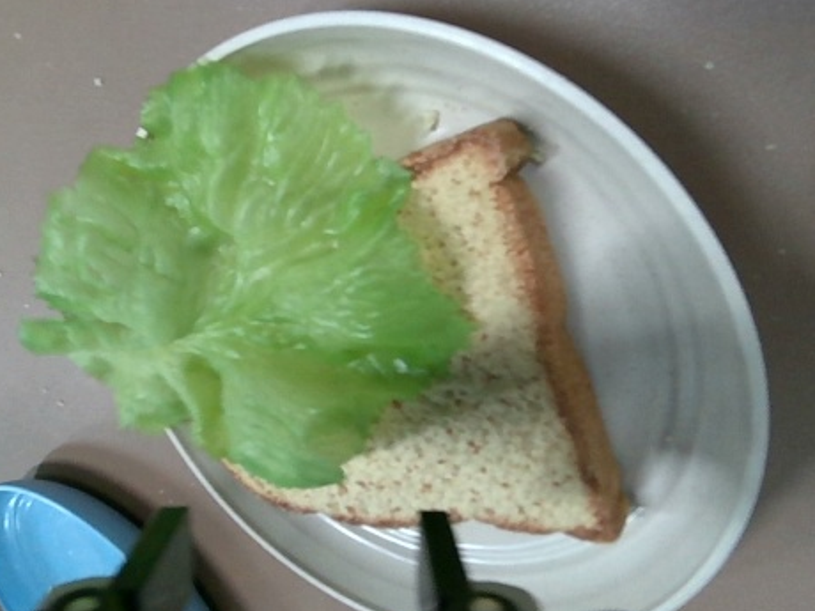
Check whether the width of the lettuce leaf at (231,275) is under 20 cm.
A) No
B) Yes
B) Yes

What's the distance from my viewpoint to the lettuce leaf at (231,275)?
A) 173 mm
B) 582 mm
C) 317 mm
A) 173 mm

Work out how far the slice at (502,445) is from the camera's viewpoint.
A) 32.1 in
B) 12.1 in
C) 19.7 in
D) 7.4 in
D) 7.4 in

